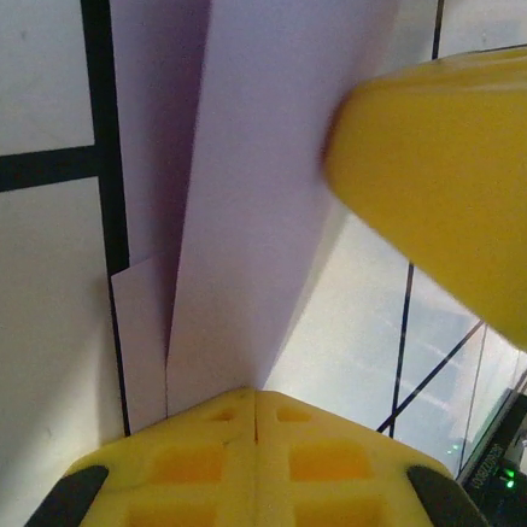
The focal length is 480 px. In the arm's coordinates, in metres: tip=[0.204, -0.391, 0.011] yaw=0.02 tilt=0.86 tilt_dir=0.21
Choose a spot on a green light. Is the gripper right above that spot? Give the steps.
Green light: pixel (509, 482)
Going straight down, the gripper lands at: (236, 407)
Offset right in the picture ≈ 0.227 m
Offset up in the picture ≈ -0.175 m
Picture right, in the arm's axes = (cos(yaw), sin(yaw)) = (cos(0.02), sin(0.02)) = (1.000, 0.020)
Picture up, in the arm's axes = (-sin(yaw), cos(yaw)) = (-0.020, 1.000)
Move = offset right × picture right + offset up × picture up = 0.227 × (1.000, 0.020) + (-0.175) × (-0.020, 1.000) = (0.231, -0.170) m
Target = tip + move = (0.204, -0.391) + (0.231, -0.170) = (0.435, -0.561) m
Length of the move = √(0.231² + (-0.170)²) = 0.287 m
Lined up (within 0.02 m)? 0.287 ≥ 0.02, so no
